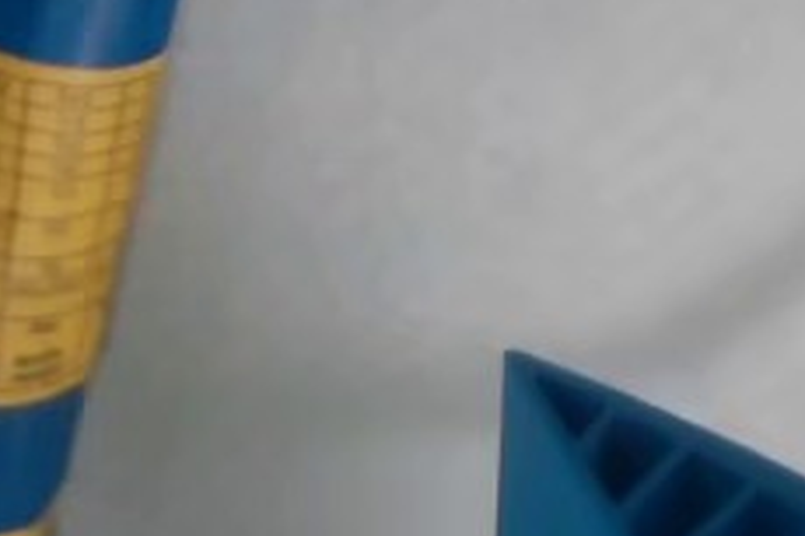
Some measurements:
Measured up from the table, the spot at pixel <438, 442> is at 0.0 cm.
